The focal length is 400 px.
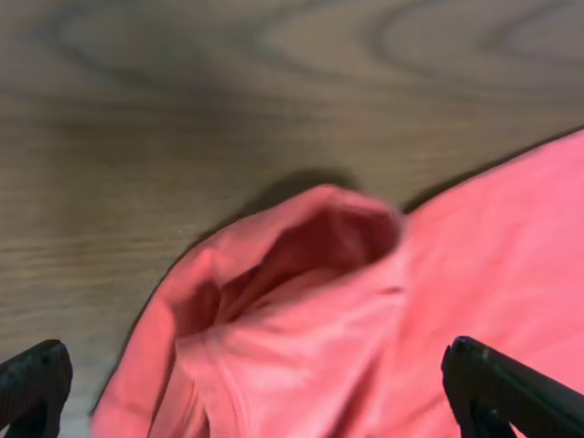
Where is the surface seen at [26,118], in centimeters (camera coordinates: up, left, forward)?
(5.2, 13.6, 19.1)

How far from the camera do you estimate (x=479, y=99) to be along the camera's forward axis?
295mm

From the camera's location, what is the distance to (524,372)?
76 millimetres

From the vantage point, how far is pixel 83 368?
18.6 cm

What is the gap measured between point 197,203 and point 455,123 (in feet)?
0.62

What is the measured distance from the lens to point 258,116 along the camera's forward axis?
23.4 centimetres

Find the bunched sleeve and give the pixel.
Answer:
(291, 292)

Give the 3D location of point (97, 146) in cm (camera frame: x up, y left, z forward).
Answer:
(3.8, 10.3, 20.1)

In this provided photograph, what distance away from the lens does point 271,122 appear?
23.7 cm

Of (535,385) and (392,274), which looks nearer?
(535,385)

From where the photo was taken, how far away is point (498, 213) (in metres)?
0.29

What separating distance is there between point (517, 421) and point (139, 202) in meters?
0.18

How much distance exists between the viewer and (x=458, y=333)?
26.2cm

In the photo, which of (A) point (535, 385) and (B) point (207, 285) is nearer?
(A) point (535, 385)

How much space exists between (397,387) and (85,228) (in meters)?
0.20

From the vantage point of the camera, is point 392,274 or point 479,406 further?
point 392,274

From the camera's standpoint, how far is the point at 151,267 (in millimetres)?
203
